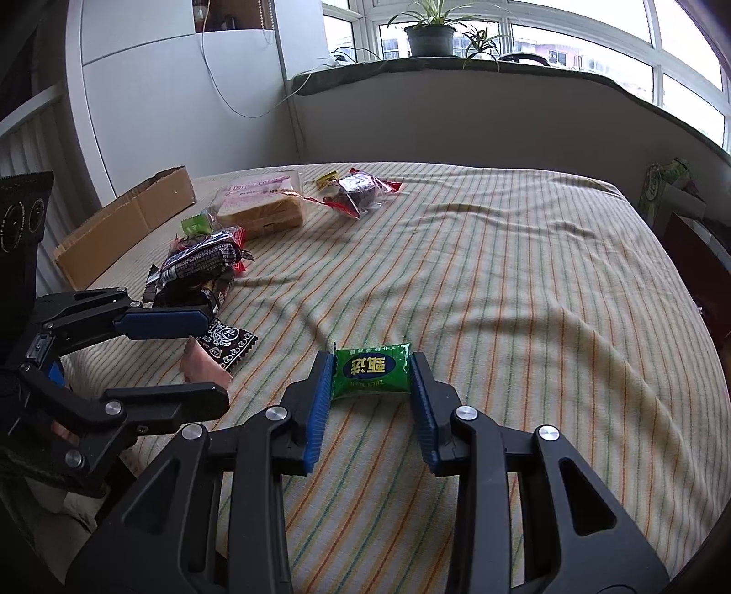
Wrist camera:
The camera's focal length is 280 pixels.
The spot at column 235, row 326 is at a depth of 15.9 cm.
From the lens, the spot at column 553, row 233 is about 19.3 cm away.
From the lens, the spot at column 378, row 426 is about 10.5 cm away.
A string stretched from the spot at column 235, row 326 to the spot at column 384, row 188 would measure 18.2 cm.
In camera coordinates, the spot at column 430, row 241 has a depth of 20.3 cm.
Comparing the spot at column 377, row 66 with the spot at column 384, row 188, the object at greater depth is the spot at column 377, row 66.
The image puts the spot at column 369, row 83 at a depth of 62.4 cm.
